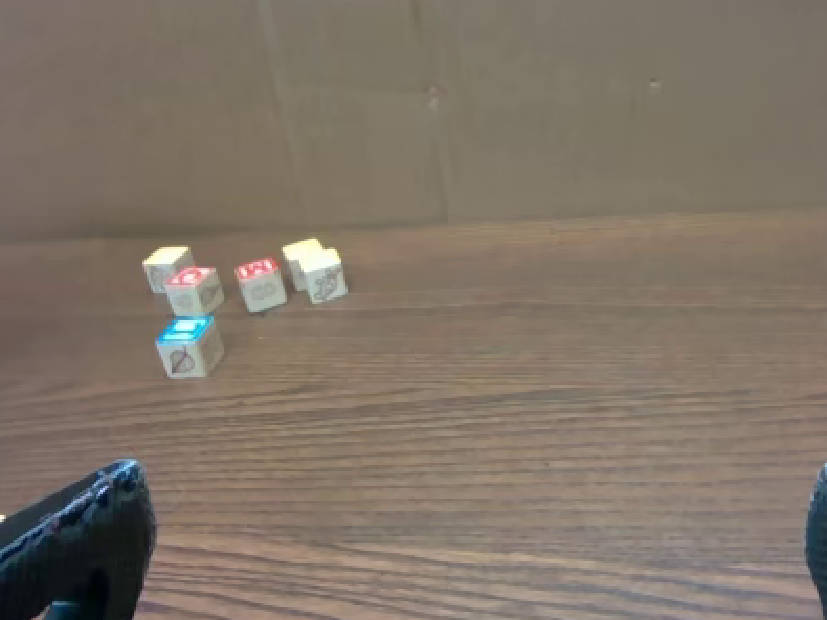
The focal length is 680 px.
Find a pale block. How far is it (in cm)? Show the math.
Position in the image: (195, 294)
Edges: (166, 291), (222, 291)
Size in the image = 222 − 166 = 56 px
Actual size ≈ 4.2 cm
Distance = focal length × actual size ÷ size in the image = 680 × 4.2 ÷ 56 = 51.0 cm
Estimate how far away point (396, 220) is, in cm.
66.8
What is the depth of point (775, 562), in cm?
28.5
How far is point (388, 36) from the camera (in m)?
0.588
